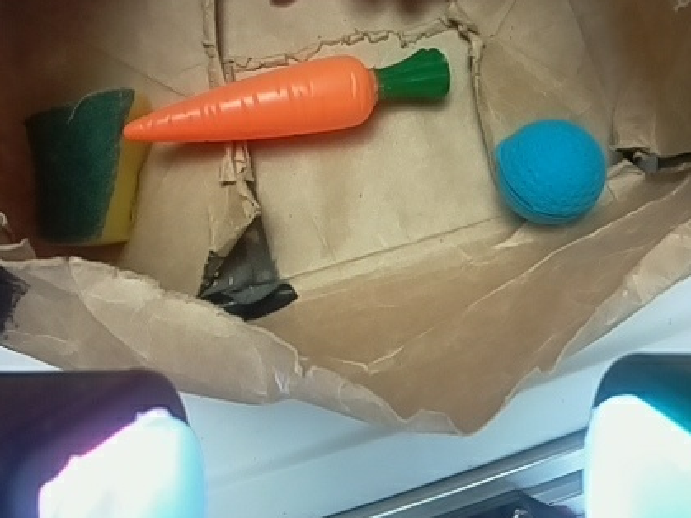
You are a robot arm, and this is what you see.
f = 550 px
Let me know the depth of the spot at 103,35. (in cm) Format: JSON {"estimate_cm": 22.0}
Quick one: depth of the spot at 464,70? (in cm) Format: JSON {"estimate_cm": 22.7}
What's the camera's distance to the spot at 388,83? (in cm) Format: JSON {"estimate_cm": 21.5}
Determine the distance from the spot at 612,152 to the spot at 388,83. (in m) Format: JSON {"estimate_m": 0.096}
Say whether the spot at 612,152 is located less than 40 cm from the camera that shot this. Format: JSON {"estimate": true}
